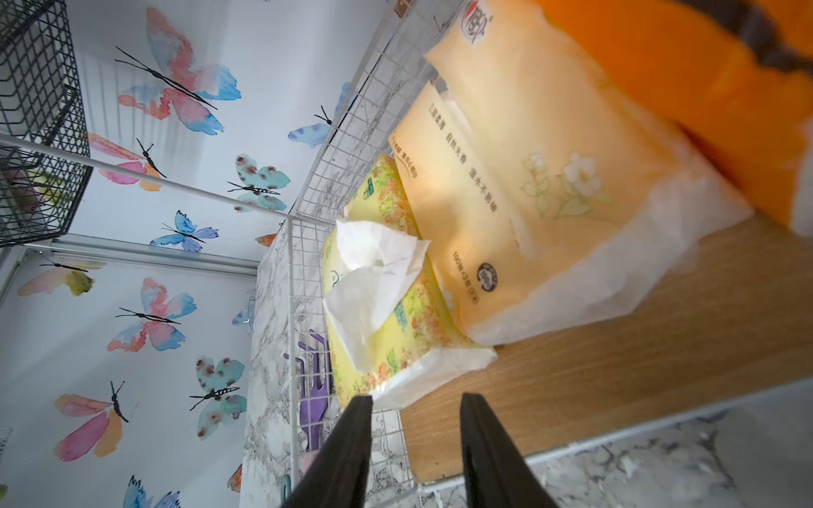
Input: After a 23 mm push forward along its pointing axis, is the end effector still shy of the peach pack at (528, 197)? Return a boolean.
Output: true
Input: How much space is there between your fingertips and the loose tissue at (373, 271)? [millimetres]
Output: 65 mm
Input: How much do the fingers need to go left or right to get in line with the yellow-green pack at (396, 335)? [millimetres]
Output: left by 6 mm
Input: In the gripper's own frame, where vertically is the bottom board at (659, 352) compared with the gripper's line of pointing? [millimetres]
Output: up by 15 mm
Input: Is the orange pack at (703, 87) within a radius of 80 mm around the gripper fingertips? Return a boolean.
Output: false
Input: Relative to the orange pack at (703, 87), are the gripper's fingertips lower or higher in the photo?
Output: lower
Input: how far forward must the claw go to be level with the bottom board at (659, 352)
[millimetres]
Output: 12 mm
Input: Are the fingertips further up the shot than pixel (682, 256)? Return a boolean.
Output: false
